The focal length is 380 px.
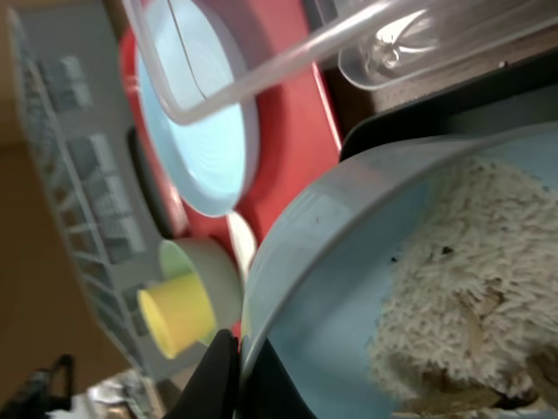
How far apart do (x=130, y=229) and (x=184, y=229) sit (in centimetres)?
6.5

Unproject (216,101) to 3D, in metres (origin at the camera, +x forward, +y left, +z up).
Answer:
(0.120, 0.020, 0.035)

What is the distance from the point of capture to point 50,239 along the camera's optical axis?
2.857ft

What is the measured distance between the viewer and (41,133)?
0.679 metres

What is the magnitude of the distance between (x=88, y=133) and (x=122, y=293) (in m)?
0.193

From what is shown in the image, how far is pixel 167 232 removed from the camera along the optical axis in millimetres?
472

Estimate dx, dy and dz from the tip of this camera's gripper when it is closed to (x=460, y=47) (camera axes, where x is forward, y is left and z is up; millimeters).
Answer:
(56, -79, 97)

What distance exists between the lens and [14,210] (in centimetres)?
83.8

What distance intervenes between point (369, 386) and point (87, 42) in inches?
17.99

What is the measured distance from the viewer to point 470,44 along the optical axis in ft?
0.486

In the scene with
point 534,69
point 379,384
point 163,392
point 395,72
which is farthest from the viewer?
point 163,392

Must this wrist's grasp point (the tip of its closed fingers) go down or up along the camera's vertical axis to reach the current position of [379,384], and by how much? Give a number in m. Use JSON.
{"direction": "down", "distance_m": 0.027}

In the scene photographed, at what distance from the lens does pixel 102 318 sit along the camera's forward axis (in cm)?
75.6

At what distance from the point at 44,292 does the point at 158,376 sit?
1.926 feet

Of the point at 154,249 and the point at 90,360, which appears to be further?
the point at 90,360

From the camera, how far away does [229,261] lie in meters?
0.369

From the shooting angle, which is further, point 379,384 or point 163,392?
point 163,392

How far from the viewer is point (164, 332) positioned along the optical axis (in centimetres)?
37.6

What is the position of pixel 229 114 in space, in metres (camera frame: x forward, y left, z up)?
(0.286, 0.038, 0.073)

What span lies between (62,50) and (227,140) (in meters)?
0.259

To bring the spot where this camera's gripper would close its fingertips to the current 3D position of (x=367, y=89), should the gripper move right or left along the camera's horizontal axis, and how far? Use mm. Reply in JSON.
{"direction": "right", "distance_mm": 51}

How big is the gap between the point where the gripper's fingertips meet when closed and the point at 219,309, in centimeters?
26.3

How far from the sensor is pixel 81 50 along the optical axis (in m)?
0.412

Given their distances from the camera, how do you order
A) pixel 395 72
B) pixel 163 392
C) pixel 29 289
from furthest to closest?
pixel 163 392 → pixel 29 289 → pixel 395 72

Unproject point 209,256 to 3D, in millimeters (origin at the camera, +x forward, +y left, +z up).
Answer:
(362, 68, -46)

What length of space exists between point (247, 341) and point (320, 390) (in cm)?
6.5

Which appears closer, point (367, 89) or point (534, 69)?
point (534, 69)
